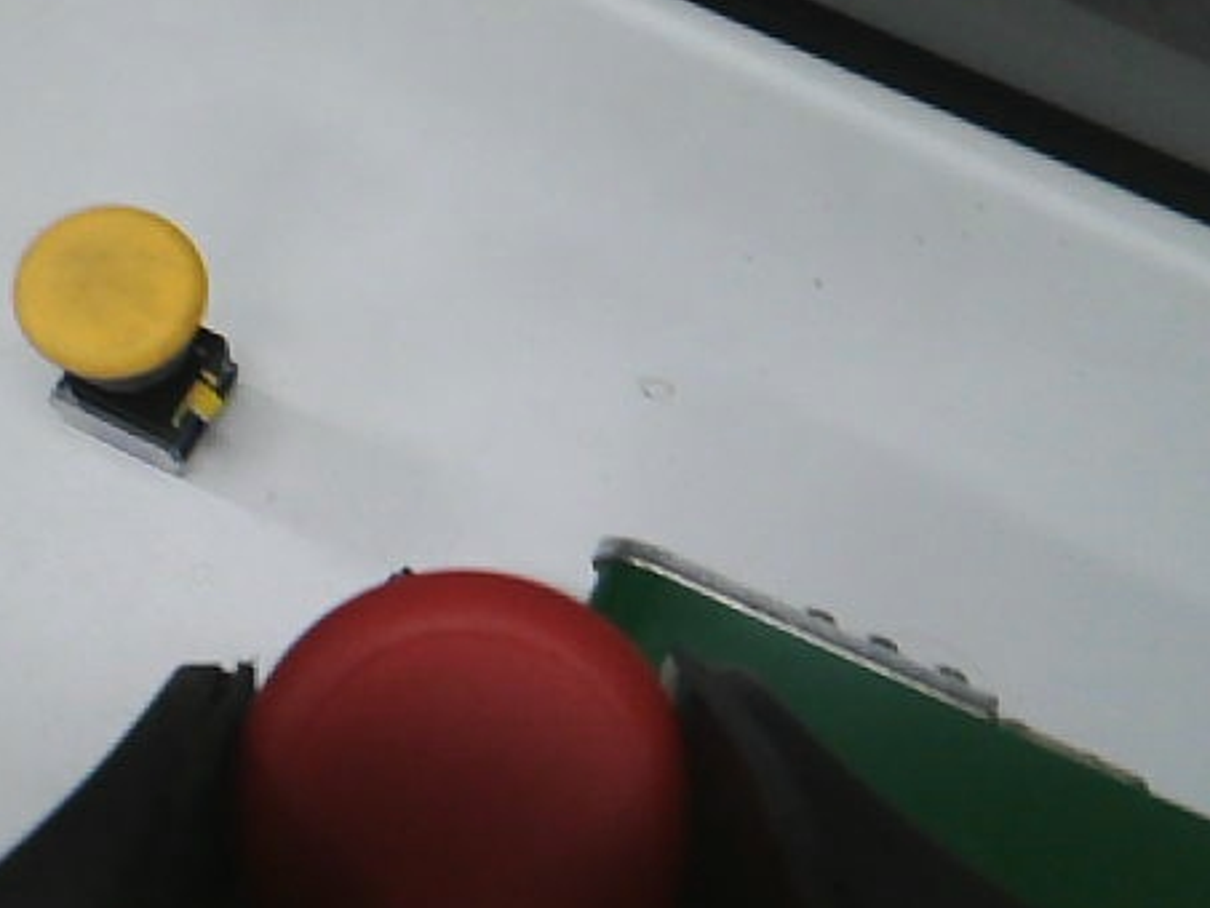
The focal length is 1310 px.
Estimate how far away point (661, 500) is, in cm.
33.7
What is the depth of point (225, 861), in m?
0.11
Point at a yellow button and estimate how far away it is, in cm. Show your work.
Position in the image: (113, 284)
Edges: (14, 293), (207, 293)
Span in pixels = 207 - 14 = 193 px
Real span ~ 3.8 cm
Distance from the camera = focal length * real span / span in pixels = 1310 * 3.8 / 193 = 25.8 cm
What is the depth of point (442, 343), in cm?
34.6
